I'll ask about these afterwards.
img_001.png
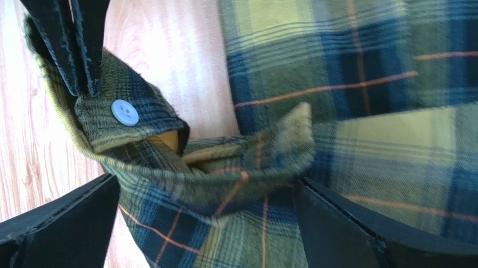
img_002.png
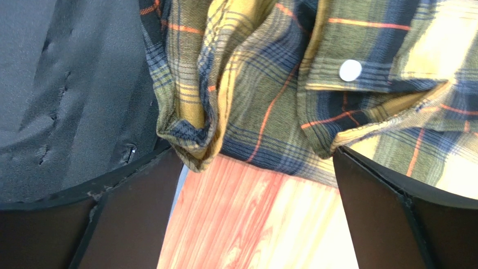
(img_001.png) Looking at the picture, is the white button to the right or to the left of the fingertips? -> left
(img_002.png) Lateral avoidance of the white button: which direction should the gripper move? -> left
